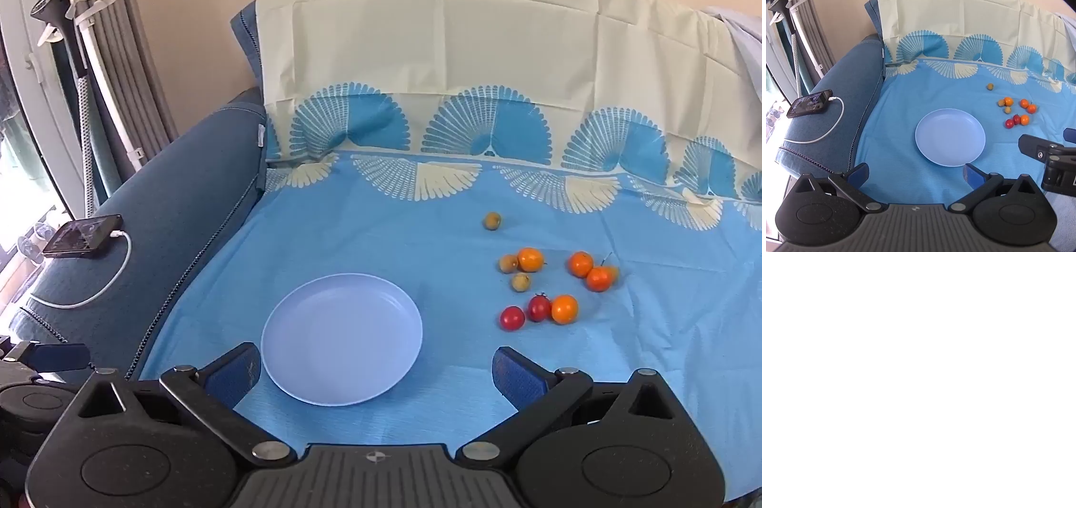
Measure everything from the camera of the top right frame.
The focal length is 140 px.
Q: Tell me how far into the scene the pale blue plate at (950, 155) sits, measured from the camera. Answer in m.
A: It's 0.372 meters away.
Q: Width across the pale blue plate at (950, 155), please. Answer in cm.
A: About 19.9 centimeters.
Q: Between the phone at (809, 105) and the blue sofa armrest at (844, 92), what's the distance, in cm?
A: Around 11.0 centimeters, point to point.
